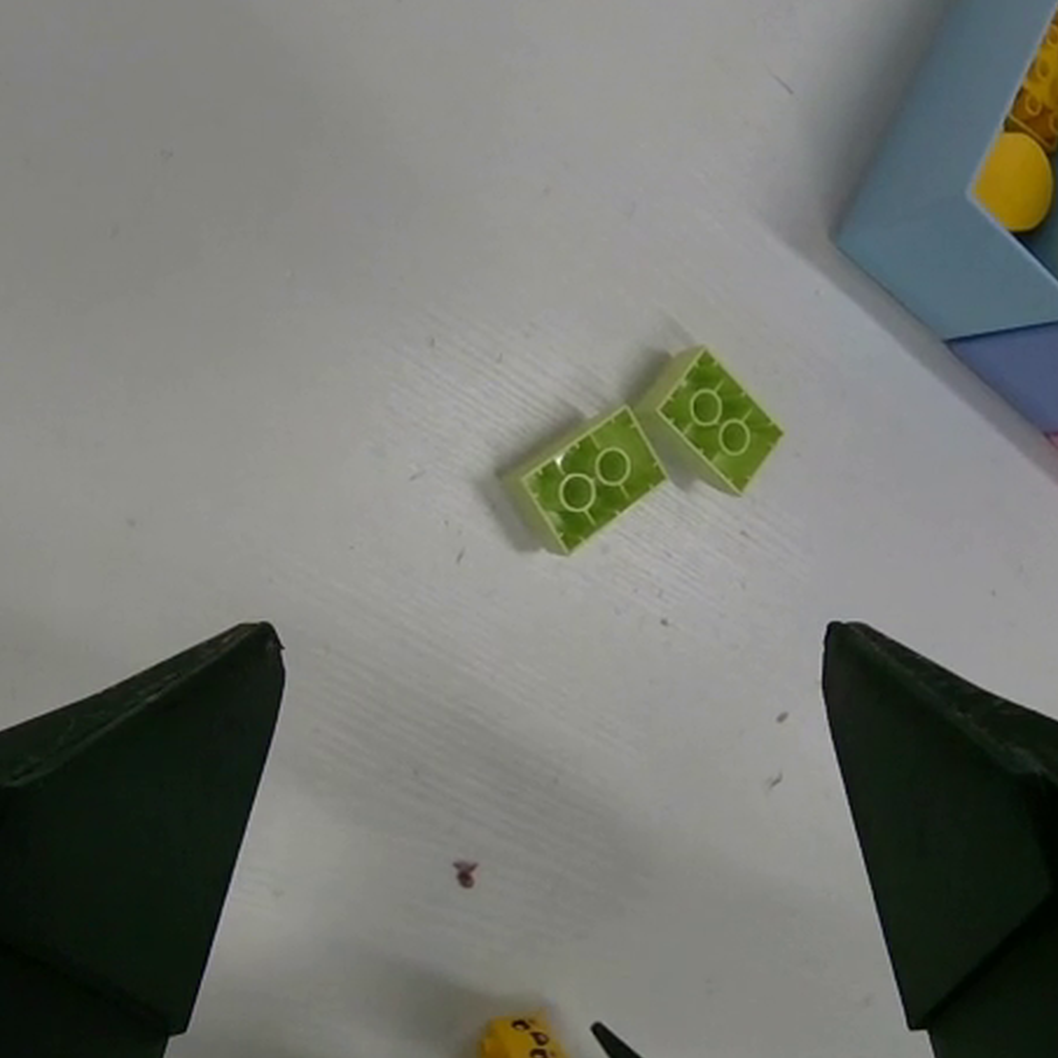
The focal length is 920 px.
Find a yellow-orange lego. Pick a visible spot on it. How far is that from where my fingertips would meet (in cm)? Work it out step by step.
Where the fingertips would meet: at (545, 643), depth ~ 14.9 cm
Yellow-orange lego: at (524, 1056), depth ~ 31.4 cm
Forward = object depth - fingertip depth = 31.4 - 14.9 = 16.5 cm
Right of the fingertips ~ -1.4 cm
Down from the fingertips ~ 16.1 cm
Distance = sqrt(forward**2 + right**2 + down**2) = sqrt(16.5**2 + (-1.4)**2 + 16.1**2) = 23.1 cm
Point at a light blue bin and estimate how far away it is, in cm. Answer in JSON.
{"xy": [919, 232], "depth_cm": 33.6}
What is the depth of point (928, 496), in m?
0.401
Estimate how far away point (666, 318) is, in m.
0.343
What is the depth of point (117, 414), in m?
0.270
